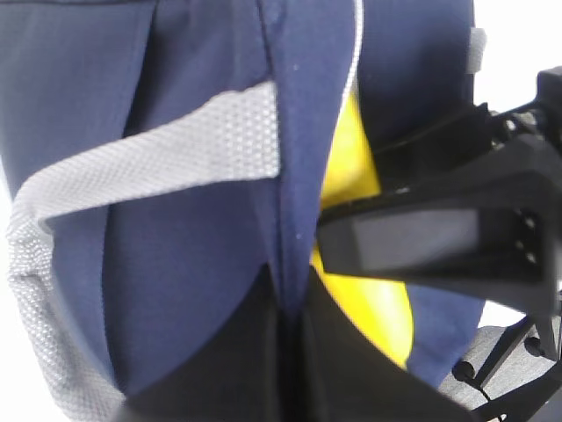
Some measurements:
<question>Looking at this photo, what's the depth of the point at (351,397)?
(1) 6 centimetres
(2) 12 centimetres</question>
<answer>1</answer>
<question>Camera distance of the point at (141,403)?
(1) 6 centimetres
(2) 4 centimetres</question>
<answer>1</answer>
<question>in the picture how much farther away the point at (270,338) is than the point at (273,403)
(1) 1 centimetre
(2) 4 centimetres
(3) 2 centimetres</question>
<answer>3</answer>
